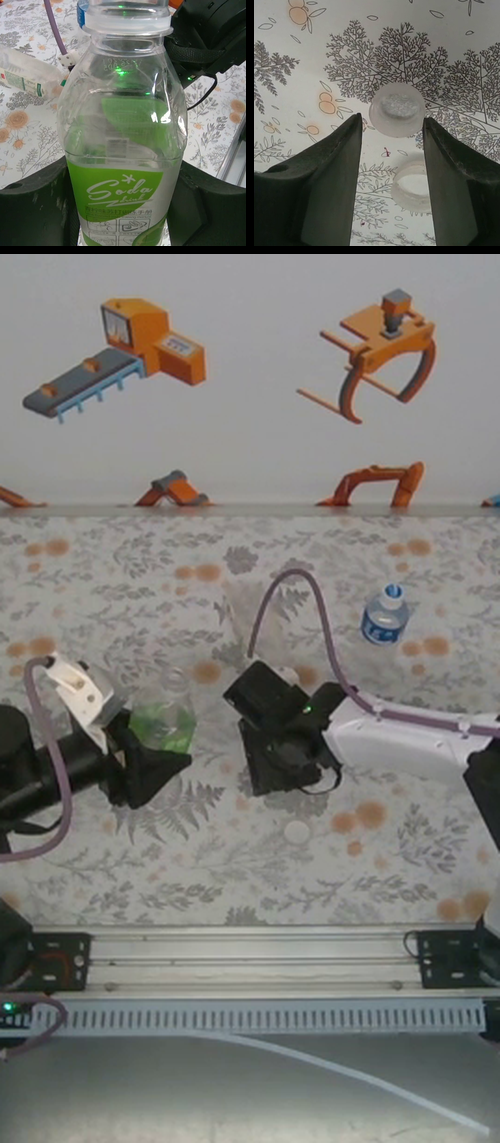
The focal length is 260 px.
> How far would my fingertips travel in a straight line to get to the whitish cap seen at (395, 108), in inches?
0.6 in
